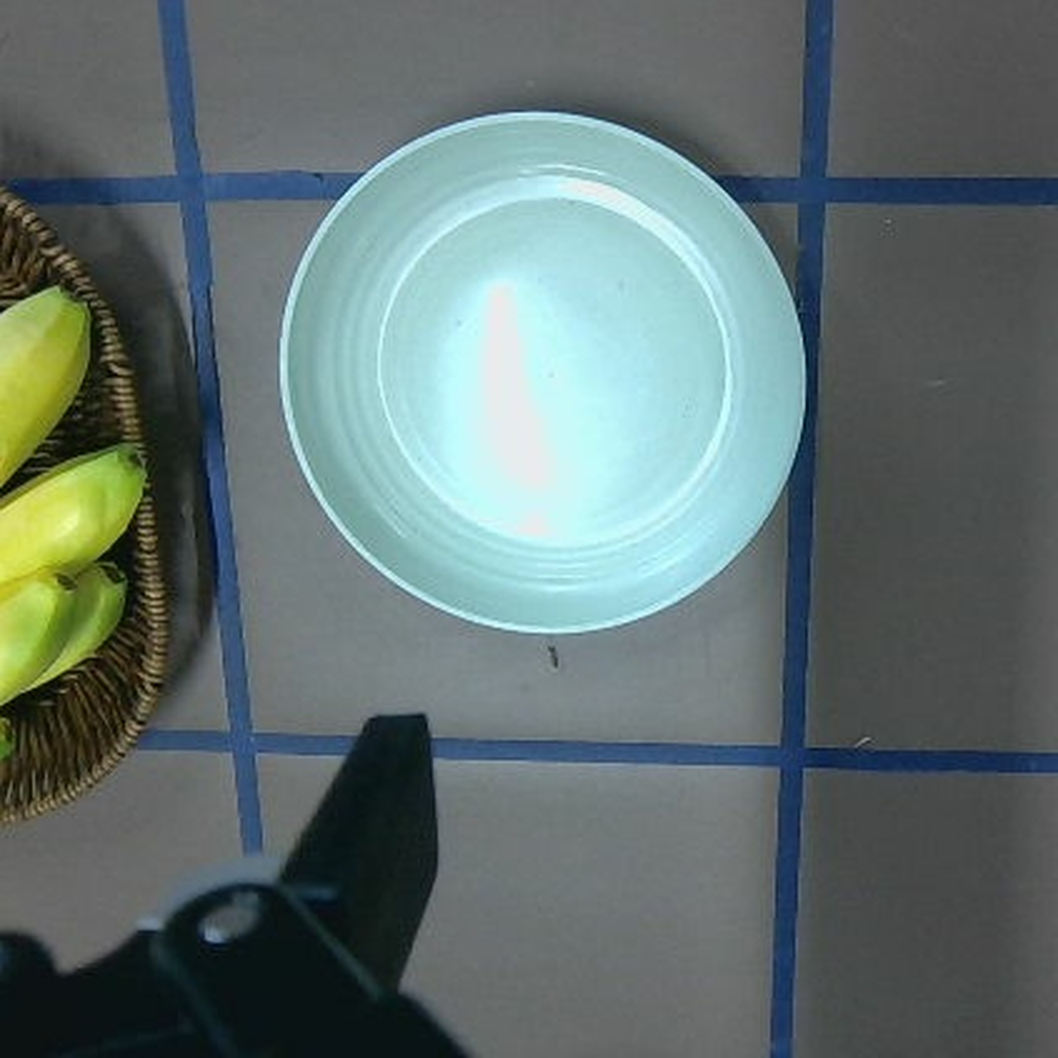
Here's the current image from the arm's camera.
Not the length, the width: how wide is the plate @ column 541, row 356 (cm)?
I'd put it at 19.5 cm.
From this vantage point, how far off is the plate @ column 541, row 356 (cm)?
Around 45.3 cm.
